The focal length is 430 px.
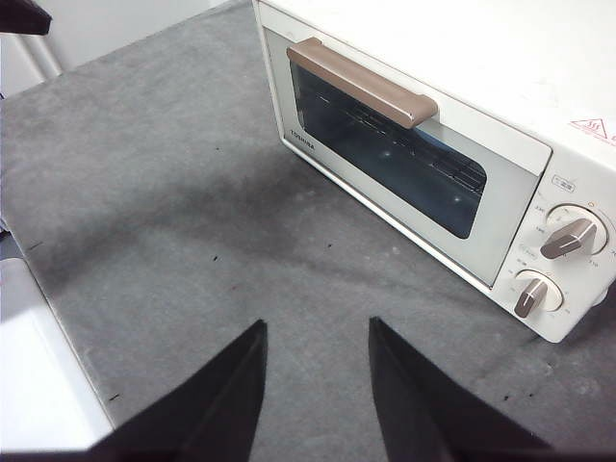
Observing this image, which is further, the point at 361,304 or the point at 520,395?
the point at 361,304

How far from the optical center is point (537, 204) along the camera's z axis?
10.94 inches

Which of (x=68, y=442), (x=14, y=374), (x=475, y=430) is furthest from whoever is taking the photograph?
(x=14, y=374)

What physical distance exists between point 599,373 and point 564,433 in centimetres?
6.3

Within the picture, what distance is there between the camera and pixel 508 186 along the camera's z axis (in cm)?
28.9

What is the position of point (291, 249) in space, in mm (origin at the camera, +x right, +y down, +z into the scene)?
(-26, 22, 464)

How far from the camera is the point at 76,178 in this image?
56.2 centimetres

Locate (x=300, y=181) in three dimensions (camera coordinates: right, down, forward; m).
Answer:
(-0.018, -0.059, 0.527)

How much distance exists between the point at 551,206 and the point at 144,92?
0.603 metres

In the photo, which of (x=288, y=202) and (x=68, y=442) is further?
(x=288, y=202)

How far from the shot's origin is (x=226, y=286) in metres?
0.443

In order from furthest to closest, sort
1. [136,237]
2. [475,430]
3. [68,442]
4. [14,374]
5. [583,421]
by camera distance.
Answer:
[136,237] > [14,374] > [68,442] > [583,421] > [475,430]

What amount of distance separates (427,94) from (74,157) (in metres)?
0.495

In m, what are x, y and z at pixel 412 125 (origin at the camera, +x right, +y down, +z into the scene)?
(0.065, -0.070, 0.291)

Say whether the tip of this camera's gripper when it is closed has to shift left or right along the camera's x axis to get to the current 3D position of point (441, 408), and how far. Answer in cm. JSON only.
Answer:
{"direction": "right", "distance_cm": 2.1}

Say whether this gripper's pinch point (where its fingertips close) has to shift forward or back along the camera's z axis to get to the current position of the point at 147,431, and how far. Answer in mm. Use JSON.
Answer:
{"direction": "back", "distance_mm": 52}

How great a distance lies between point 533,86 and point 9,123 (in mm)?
705

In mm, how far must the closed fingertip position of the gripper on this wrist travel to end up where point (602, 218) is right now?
205

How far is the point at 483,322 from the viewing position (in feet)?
1.300

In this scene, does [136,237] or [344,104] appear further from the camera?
[136,237]

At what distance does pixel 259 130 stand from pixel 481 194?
0.357 metres

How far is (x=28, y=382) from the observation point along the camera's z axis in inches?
15.63

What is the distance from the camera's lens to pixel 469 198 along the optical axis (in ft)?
1.083

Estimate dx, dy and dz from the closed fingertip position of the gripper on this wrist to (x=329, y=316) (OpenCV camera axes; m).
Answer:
(0.012, 0.053, 0.290)

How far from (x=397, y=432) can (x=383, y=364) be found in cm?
1.4

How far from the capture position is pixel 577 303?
30.0 centimetres

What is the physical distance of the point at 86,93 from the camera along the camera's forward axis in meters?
0.679
